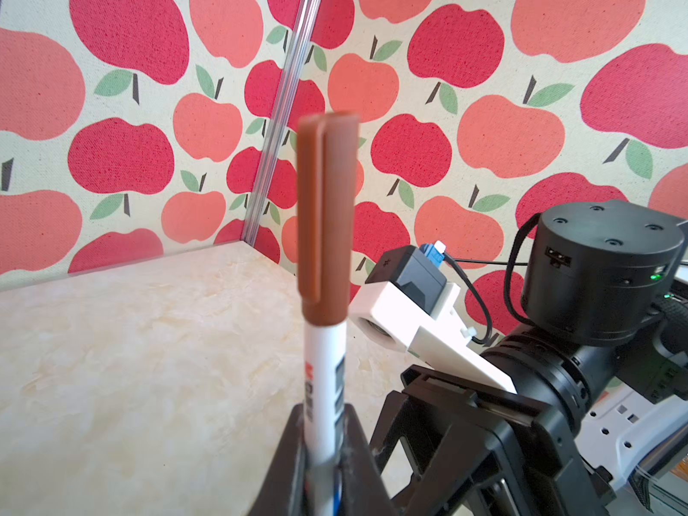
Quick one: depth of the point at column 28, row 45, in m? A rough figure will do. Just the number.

0.35

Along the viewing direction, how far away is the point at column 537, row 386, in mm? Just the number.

173

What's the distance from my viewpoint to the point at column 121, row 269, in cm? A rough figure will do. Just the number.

53

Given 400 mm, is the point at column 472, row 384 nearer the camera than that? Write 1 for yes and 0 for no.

1

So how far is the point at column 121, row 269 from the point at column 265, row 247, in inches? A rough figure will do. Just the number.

16

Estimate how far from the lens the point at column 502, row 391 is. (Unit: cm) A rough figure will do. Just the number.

16

